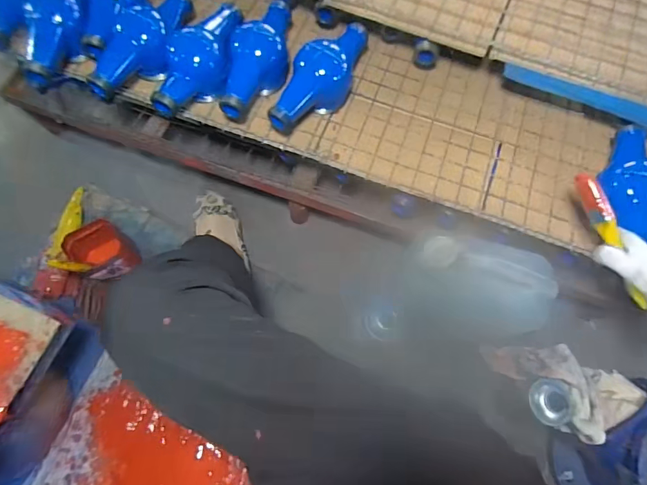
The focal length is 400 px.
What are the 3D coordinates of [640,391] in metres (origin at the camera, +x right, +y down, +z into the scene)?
(0.475, 0.223, 0.597)

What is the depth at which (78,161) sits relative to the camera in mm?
866

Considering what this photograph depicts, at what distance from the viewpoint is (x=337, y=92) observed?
0.640 metres

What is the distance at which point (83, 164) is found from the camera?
86.6 centimetres

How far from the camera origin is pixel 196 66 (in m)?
0.618

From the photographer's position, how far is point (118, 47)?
614 mm

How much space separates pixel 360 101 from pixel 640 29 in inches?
16.88

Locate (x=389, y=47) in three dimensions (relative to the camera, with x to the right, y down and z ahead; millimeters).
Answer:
(119, -350, 718)

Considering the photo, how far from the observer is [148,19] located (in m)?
0.621

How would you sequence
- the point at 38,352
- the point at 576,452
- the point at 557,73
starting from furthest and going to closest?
the point at 576,452, the point at 557,73, the point at 38,352

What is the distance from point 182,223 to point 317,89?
0.411 meters

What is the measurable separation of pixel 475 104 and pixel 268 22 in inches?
14.51

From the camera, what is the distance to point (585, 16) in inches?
23.94

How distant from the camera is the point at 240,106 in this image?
59.7 cm

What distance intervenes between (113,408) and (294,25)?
0.732 meters

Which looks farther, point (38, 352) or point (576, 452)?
point (576, 452)

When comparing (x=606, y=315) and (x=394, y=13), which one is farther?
(x=606, y=315)

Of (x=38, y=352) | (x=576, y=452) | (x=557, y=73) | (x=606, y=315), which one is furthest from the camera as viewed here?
(x=606, y=315)

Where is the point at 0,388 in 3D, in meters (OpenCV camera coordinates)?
(-0.376, 0.170, 0.485)

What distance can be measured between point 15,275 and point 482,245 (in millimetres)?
818

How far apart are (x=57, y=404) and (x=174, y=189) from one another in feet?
1.420

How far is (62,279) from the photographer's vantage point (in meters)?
0.740

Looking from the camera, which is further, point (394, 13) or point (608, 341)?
point (608, 341)
